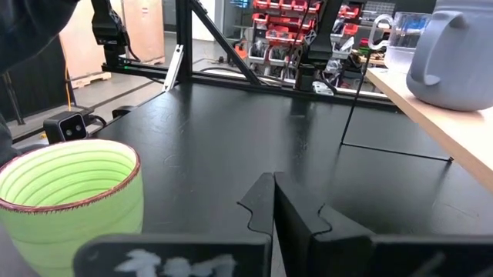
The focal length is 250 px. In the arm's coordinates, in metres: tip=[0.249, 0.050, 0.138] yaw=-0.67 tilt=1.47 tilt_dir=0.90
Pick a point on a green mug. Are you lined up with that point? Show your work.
Green mug: at (72, 189)
Going straight down, the gripper lands: below the image
Error right in the image ≈ -0.153 m
Error up in the image ≈ 0.079 m
Image right, in the arm's axes = (cos(yaw), sin(yaw)) = (cos(-0.67), sin(-0.67)) = (0.784, -0.621)
Image up, in the arm's axes = (-sin(yaw), cos(yaw)) = (0.621, 0.784)
Move = error right * image right + error up * image up = -0.153 * (0.784, -0.621) + 0.079 * (0.621, 0.784) = (-0.071, 0.157) m
Goal = tip + move = (0.249, 0.050) + (-0.071, 0.157) = (0.178, 0.207) m
Length of the move = sqrt((-0.071)^2 + 0.157^2) = 0.172 m
Lined up (within 0.02 m)? 0.172 >= 0.02, so no
